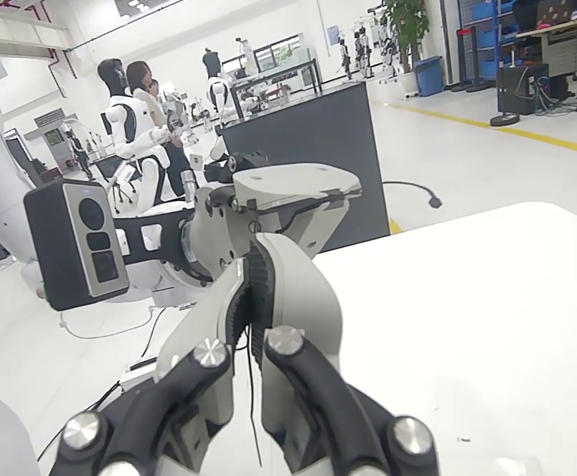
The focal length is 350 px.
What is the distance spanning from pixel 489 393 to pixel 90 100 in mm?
7486

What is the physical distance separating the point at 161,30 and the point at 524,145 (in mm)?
5995

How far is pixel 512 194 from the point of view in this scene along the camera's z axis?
2320 millimetres

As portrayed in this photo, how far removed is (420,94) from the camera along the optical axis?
5.639m

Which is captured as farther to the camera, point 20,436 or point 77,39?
point 77,39

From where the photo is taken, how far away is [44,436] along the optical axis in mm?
1349

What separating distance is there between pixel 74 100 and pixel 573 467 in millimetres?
7727

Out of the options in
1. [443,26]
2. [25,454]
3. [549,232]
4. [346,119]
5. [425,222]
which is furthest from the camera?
[443,26]

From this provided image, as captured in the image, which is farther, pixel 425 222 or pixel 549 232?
pixel 425 222

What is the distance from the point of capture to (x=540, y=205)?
75.7 cm

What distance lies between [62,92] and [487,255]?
24.791ft

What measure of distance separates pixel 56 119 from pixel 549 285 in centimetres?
727.0

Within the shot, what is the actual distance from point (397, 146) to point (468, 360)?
386.6cm

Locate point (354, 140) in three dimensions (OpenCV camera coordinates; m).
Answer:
(0.355, -0.495, 1.852)

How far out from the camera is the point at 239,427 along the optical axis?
441 mm

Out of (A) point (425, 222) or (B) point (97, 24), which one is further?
(B) point (97, 24)

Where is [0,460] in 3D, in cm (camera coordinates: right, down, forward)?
(-31.2, 24.6, 30.8)

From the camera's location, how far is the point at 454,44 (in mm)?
5083

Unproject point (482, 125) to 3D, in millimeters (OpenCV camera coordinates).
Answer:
(1955, -1119, 3738)

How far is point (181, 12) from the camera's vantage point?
6.056 metres

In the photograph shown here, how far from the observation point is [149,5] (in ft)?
19.767

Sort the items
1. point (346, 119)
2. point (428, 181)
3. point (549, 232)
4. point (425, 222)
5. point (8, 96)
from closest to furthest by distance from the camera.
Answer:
point (549, 232) < point (346, 119) < point (425, 222) < point (428, 181) < point (8, 96)

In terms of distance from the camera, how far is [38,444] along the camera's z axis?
51.36 inches
